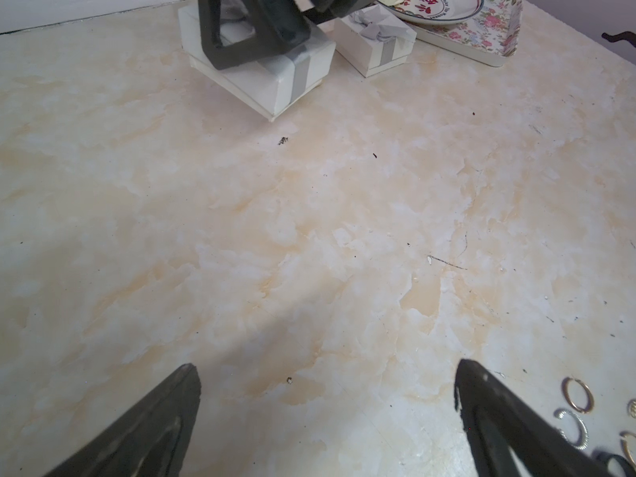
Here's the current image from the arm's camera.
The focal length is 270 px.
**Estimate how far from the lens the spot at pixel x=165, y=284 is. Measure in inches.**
8.1 in

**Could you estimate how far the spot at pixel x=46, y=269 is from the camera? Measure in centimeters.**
20.3 cm

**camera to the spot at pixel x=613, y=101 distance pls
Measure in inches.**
14.1 in

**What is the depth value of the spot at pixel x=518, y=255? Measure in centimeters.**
23.9 cm

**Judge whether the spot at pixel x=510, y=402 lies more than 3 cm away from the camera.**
yes

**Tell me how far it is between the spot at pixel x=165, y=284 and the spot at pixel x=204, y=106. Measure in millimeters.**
186 mm

